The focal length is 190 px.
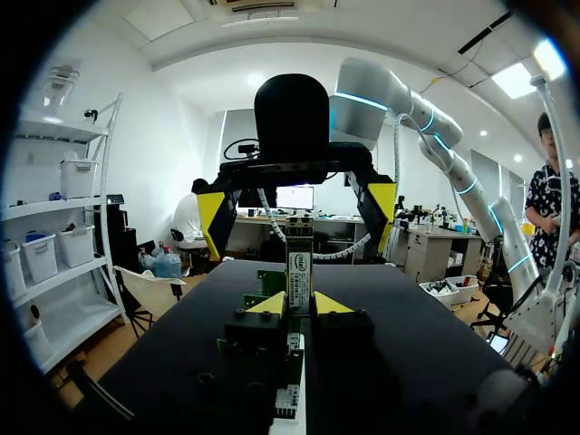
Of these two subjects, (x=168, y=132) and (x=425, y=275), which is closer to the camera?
(x=425, y=275)

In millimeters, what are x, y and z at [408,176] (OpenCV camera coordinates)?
(1895, -787, 2852)

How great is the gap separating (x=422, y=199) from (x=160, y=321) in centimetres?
360.5

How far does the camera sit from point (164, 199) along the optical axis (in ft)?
7.193

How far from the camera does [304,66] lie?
1.846 meters

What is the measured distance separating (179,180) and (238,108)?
5.477ft

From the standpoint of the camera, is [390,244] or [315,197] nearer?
[390,244]

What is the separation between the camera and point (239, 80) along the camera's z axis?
81.69 inches

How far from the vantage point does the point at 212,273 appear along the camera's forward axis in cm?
57.6

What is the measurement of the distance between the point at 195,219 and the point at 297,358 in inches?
91.87

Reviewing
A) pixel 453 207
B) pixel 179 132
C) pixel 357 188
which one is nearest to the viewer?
pixel 357 188

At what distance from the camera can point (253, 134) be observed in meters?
2.974

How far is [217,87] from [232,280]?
9.610 ft

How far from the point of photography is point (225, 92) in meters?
2.357

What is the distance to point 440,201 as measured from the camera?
9.113 feet

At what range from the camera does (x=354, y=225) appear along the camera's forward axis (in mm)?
2754

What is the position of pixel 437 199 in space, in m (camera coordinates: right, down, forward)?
(2.522, -0.398, 2.797)

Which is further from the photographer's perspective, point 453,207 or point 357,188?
point 453,207

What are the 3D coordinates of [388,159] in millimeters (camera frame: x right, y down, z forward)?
(1542, -1080, 2909)

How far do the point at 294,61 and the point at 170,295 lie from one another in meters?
2.618

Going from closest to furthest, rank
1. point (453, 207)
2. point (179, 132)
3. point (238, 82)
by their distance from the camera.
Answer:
point (238, 82) < point (179, 132) < point (453, 207)

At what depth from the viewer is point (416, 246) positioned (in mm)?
1773

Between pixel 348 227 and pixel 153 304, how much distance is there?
260.9cm
